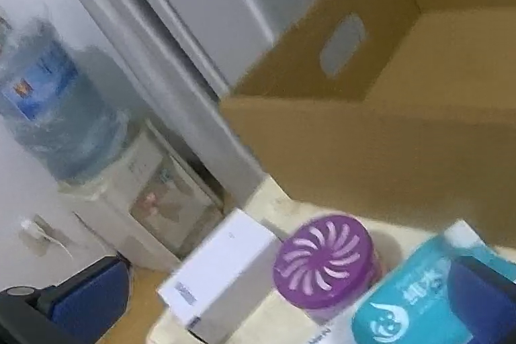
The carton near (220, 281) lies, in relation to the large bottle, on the right side of it in the image.
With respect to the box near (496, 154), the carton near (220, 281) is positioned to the left in the frame.
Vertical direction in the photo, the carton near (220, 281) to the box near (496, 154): up.
